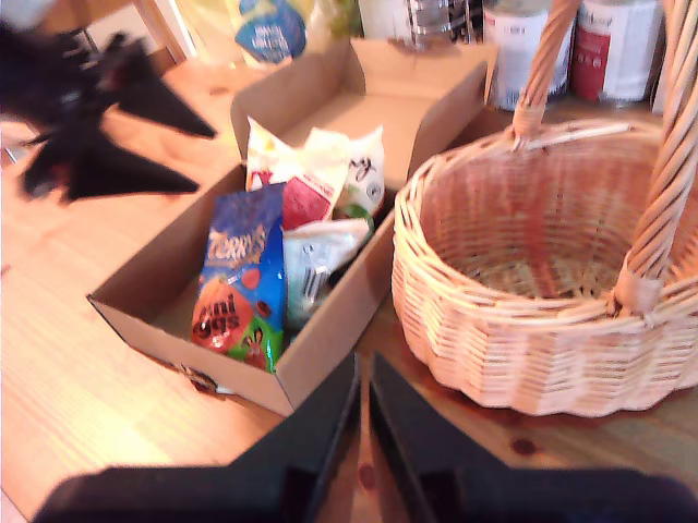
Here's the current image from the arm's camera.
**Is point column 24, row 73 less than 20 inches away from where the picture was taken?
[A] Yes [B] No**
A

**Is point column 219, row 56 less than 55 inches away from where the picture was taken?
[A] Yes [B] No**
A

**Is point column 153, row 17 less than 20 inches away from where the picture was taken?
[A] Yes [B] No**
B

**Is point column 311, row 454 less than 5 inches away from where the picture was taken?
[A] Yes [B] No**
A

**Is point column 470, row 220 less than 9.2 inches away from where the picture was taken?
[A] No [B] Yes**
A

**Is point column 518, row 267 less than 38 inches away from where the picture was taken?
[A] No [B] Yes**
B

